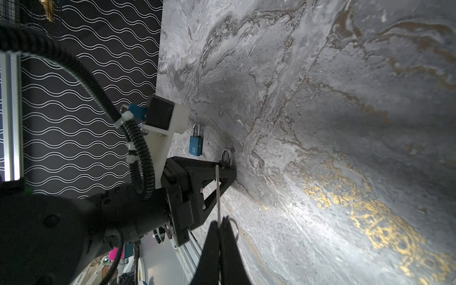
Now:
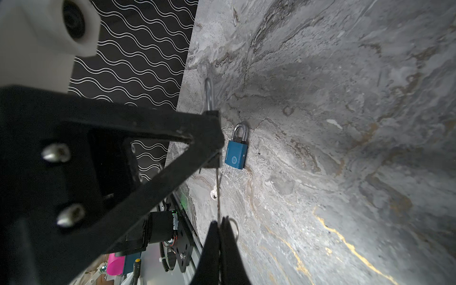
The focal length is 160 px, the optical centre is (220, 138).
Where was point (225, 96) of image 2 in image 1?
[187, 100]
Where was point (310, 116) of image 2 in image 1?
[230, 117]
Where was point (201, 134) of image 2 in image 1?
moved
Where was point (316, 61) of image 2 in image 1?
[232, 80]
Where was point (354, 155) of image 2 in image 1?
[247, 140]
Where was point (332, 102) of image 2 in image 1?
[239, 108]
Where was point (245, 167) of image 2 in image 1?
[202, 154]
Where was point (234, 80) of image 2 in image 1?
[192, 88]
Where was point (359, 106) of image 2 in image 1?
[248, 111]
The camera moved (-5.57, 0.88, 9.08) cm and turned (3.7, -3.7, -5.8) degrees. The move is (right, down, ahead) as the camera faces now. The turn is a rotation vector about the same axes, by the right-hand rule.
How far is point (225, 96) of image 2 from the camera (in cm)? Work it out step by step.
Match in image 1: (187, 100)
Lens distortion: small
With the camera's turn undone = (187, 100) rotated by (-3.7, 3.7, 5.8) degrees = (201, 109)
Shift in x = 201 − 225 = -24 px
Pixels from centre = 201 − 220 = -19 px
Depth = (focal length × move right − pixels from centre × move ahead) / shift = (160 × (-5.57) − (-19) × 9.08) / (-24) = (-891.2 − (-172.52)) / (-24) = -718.68 / (-24) = 29.9 cm
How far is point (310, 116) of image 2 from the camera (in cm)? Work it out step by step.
Match in image 1: (230, 117)
Lens distortion: small
With the camera's turn undone = (230, 117) rotated by (-3.7, 3.7, 5.8) degrees = (242, 129)
Shift in x = 242 − 310 = -68 px
Pixels from centre = 242 − 220 = 22 px
Depth = (focal length × move right − pixels from centre × move ahead) / shift = (160 × (-5.57) − 22 × 9.08) / (-68) = (-891.2 − 199.76) / (-68) = -1090.96 / (-68) = 16.0 cm
